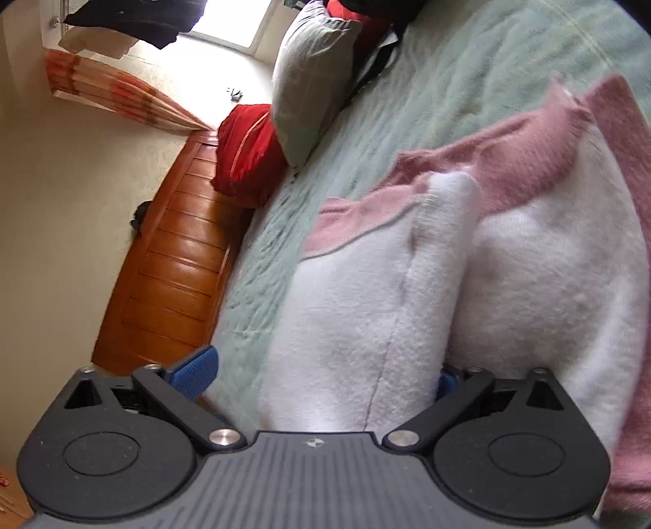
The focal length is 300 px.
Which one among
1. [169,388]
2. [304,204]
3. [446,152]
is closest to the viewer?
[169,388]

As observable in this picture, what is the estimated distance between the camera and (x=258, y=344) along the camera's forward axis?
512mm

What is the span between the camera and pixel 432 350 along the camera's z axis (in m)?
0.098

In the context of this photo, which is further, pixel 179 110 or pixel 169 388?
pixel 179 110

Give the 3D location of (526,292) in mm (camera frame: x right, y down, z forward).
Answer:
(80, 5, 95)

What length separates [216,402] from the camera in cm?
74.0

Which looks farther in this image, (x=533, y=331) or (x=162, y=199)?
(x=162, y=199)

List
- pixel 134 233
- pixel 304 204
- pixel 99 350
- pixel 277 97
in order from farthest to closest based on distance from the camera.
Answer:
pixel 134 233
pixel 99 350
pixel 277 97
pixel 304 204

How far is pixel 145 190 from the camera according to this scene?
144.5cm

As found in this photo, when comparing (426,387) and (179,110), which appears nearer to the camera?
(426,387)

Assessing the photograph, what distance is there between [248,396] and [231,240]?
3.758ft

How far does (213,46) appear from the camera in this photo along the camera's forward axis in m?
2.012

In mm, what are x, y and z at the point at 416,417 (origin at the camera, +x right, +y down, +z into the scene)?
(25, 33, 65)

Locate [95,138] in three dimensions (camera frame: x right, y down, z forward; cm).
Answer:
(-137.9, -88.2, 136.7)

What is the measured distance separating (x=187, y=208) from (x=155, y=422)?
1.603 metres

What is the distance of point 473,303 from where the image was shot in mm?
116

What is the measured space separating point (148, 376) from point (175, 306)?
1363mm

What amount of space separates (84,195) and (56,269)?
1.462 ft

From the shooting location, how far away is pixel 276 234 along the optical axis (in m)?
0.717

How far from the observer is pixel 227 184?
1.231 meters

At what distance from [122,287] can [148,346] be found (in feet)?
1.042

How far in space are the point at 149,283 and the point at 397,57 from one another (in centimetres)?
135.5

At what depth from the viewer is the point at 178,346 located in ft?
4.093
